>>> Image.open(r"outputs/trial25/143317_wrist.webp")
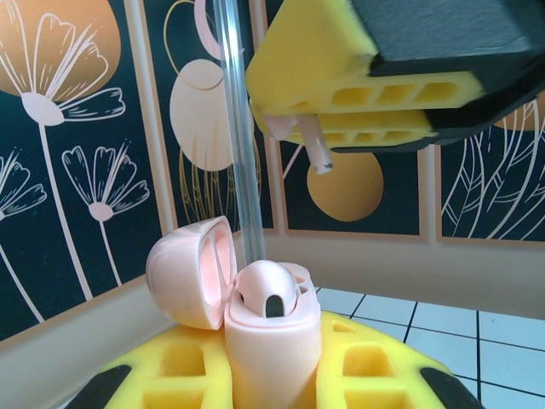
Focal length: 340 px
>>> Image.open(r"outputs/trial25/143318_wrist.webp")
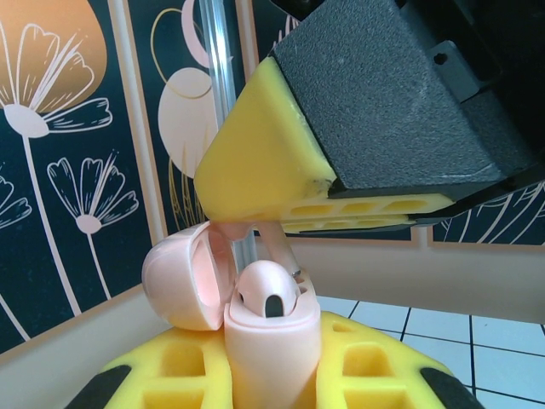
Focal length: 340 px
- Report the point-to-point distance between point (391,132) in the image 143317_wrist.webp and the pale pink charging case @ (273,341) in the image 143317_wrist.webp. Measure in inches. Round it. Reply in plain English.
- Point (391,132) in the image 143317_wrist.webp and the pale pink charging case @ (273,341) in the image 143317_wrist.webp sit about 4 inches from each other.
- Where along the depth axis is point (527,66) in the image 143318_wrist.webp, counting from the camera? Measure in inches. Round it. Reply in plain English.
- Point (527,66) in the image 143318_wrist.webp sits 3 inches from the camera.
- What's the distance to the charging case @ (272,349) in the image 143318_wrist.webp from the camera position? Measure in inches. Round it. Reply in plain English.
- The charging case @ (272,349) in the image 143318_wrist.webp is at a depth of 3 inches.
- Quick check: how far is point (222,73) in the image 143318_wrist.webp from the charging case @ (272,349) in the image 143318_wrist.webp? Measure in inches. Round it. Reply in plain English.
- The segment joining point (222,73) in the image 143318_wrist.webp and the charging case @ (272,349) in the image 143318_wrist.webp has a length of 32 inches.
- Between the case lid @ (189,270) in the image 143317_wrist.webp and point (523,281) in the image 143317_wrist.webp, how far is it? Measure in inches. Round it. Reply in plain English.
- From point (523,281) in the image 143317_wrist.webp to the case lid @ (189,270) in the image 143317_wrist.webp it is 29 inches.
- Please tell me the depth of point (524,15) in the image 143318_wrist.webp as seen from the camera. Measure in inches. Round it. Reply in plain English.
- Seen from the camera, point (524,15) in the image 143318_wrist.webp lies at a depth of 3 inches.
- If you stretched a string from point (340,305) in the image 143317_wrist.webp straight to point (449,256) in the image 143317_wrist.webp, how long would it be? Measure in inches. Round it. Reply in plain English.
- A straight line from point (340,305) in the image 143317_wrist.webp to point (449,256) in the image 143317_wrist.webp would be 10 inches long.
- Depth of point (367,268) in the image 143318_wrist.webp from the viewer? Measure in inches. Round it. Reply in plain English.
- The camera sees point (367,268) in the image 143318_wrist.webp at a depth of 30 inches.
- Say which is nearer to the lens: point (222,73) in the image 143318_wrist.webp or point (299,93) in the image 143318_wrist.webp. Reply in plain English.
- Between point (222,73) in the image 143318_wrist.webp and point (299,93) in the image 143318_wrist.webp, the lens is nearest to point (299,93) in the image 143318_wrist.webp.
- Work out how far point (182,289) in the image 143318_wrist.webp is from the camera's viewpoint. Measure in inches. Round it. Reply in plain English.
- The camera sees point (182,289) in the image 143318_wrist.webp at a depth of 3 inches.
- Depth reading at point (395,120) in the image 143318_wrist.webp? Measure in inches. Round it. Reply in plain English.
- The image puts point (395,120) in the image 143318_wrist.webp at a depth of 3 inches.
